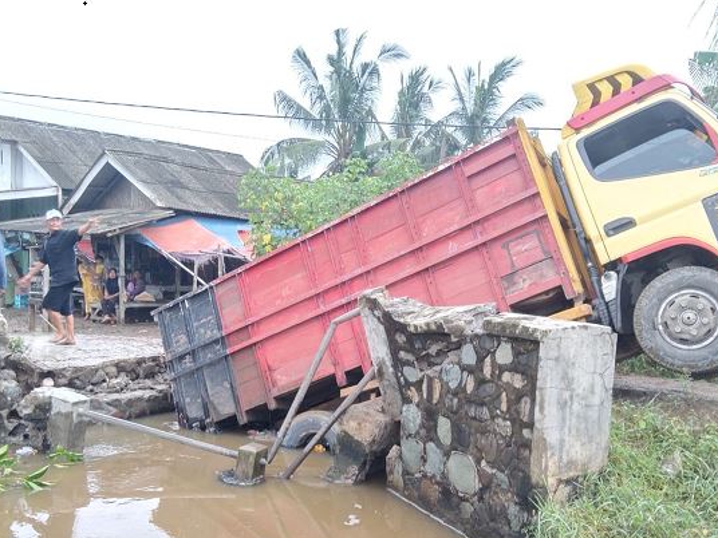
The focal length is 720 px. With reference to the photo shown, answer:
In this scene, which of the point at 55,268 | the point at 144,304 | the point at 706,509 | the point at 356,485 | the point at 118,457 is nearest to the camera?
the point at 706,509

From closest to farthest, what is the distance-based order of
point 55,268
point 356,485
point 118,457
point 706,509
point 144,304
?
point 706,509, point 356,485, point 118,457, point 55,268, point 144,304

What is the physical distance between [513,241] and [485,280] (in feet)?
1.42

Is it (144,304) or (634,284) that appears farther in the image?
(144,304)

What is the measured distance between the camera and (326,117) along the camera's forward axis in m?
26.2

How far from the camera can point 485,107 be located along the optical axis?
85.3ft

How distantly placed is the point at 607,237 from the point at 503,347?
2448 millimetres

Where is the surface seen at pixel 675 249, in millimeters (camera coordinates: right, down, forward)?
(2790, -171, 6324)

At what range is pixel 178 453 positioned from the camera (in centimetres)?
721

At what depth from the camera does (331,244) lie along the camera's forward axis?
23.4 feet

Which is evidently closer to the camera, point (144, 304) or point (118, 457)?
point (118, 457)

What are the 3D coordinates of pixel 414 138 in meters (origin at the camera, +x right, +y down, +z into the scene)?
(2.01, -4.71, 25.88)

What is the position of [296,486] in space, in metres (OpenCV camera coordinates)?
(-0.51, 1.79, 5.90)

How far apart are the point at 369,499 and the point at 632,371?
5.22 metres

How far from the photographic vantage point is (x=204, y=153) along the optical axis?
2410 cm

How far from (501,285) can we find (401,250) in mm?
996

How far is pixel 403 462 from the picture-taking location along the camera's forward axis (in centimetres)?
552

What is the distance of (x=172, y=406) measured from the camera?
9.47 m

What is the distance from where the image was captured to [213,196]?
63.7 feet

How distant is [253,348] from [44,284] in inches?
448

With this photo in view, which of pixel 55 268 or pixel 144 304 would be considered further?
pixel 144 304

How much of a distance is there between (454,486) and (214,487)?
7.16 ft

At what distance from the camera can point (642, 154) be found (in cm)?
638
